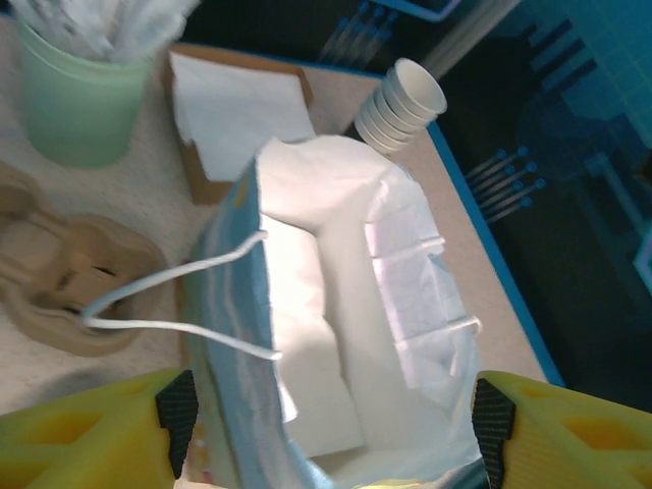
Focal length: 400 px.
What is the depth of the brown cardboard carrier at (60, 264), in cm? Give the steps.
Real size ≈ 10.4 cm
Endpoints: (24, 333), (86, 215)
Size in pixels = √((86 - 24)² + (333 - 215)²) = 133 px
Depth = focal length × real size / size in pixels = 400 × 10.4 / 133 = 31.3 cm
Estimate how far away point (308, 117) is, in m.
0.606
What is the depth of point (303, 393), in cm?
32.1
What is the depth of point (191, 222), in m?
0.482
